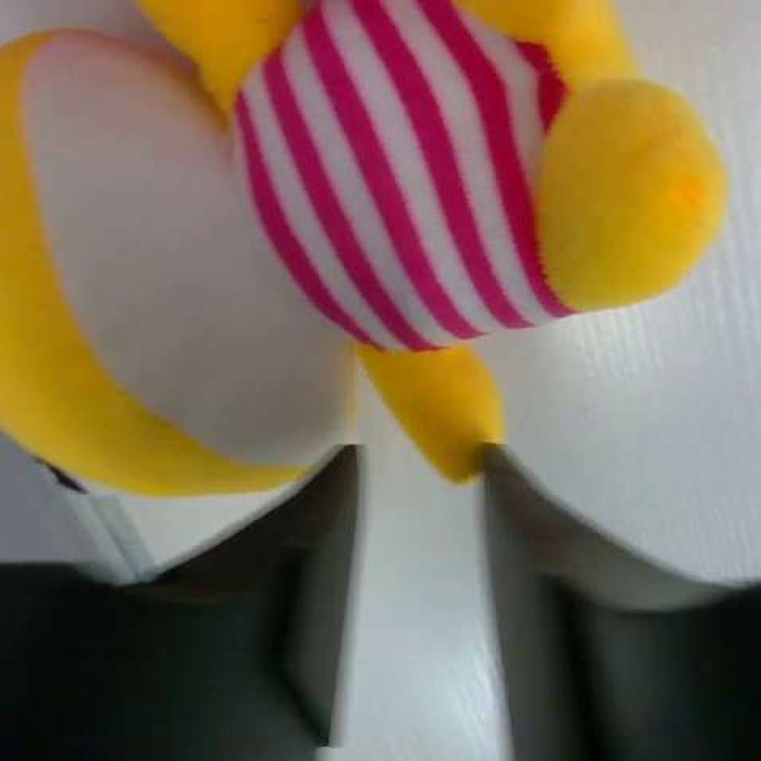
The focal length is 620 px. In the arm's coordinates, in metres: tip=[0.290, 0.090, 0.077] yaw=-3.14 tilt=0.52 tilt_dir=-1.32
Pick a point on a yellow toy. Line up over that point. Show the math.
Yellow toy: at (387, 181)
Spot straight below the gripper: (422, 452)
Offset right in the picture ≈ -0.003 m
Offset up in the picture ≈ 0.065 m
Picture right, in the arm's axes = (cos(yaw), sin(yaw)) = (cos(-3.14), sin(-3.14)) = (-1.000, -0.002)
Picture up, in the arm's axes = (-sin(yaw), cos(yaw)) = (0.002, -1.000)
Move = offset right × picture right + offset up × picture up = -0.003 × (-1.000, -0.002) + 0.065 × (0.002, -1.000) = (0.003, -0.065) m
New position = tip + move = (0.290, 0.090) + (0.003, -0.065) = (0.293, 0.025) m
Distance to move = √(0.003² + (-0.065)²) = 0.065 m
Lined up before the move (within 0.02 m)? 0.065 ≥ 0.02, so no
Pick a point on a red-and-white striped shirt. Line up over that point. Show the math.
Red-and-white striped shirt: at (395, 119)
Spot straight below the gripper: (422, 452)
Offset right in the picture ≈ -0.002 m
Offset up in the picture ≈ 0.076 m
Picture right, in the arm's axes = (cos(yaw), sin(yaw)) = (cos(-3.14), sin(-3.14)) = (-1.000, -0.002)
Picture up, in the arm's axes = (-sin(yaw), cos(yaw)) = (0.002, -1.000)
Move = offset right × picture right + offset up × picture up = -0.002 × (-1.000, -0.002) + 0.076 × (0.002, -1.000) = (0.002, -0.076) m
New position = tip + move = (0.290, 0.090) + (0.002, -0.076) = (0.292, 0.014) m
Distance to move = √(0.002² + (-0.076)²) = 0.076 m
Lined up before the move (within 0.02 m)? 0.076 ≥ 0.02, so no
